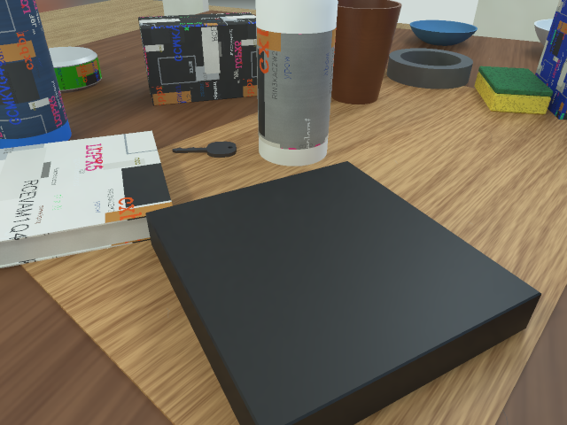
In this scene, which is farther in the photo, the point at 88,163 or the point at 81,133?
the point at 81,133

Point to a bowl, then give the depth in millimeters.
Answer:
(442,36), 706 millimeters

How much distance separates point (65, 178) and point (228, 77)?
24.2 cm

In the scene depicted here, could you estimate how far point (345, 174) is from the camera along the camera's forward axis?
299 mm

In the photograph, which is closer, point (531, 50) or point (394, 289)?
point (394, 289)

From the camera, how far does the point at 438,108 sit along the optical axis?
481 millimetres

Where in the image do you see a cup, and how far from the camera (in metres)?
(362, 49), 0.448 metres

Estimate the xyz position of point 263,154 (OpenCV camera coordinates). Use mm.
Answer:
(-17, -49, 372)

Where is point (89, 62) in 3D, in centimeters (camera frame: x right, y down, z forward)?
(-22.8, -17.7, 51.7)

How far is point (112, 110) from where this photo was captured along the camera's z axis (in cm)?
46.9

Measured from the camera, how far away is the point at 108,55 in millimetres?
659

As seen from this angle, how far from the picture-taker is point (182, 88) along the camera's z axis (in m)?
0.481

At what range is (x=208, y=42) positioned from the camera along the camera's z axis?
464mm

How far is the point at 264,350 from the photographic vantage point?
0.176 meters

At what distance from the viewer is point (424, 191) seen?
0.331 meters

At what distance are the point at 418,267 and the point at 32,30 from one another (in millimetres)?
340

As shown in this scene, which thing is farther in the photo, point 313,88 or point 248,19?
point 248,19

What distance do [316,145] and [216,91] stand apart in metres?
0.188

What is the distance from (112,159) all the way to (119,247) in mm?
88
